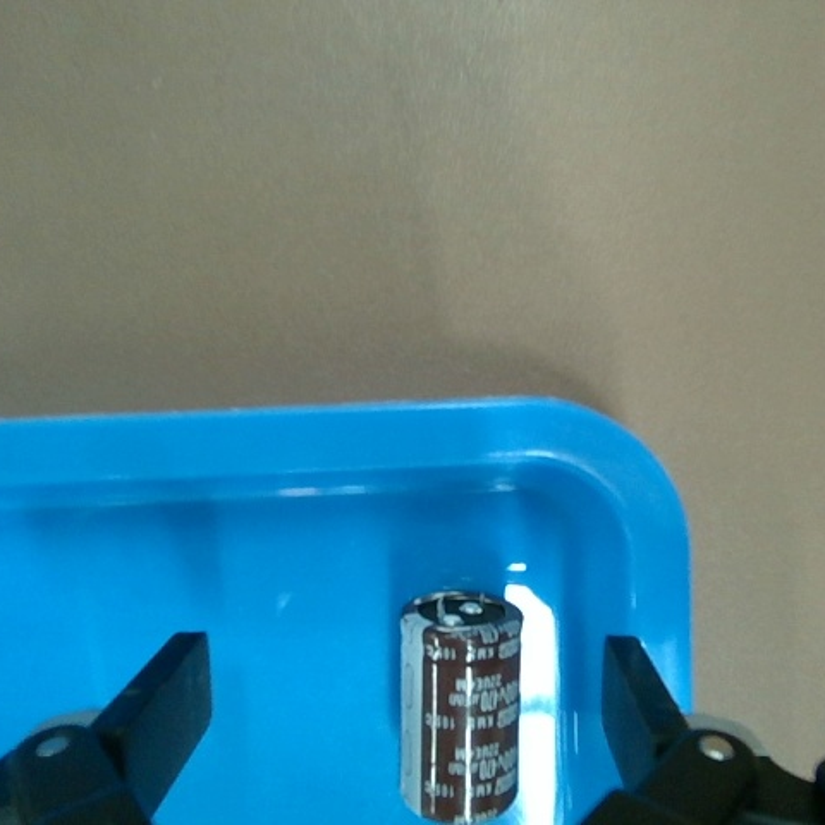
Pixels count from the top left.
The brown electrolytic capacitor near (463,707), left or right of the fingertips, and how much?
Right: 1.4 cm.

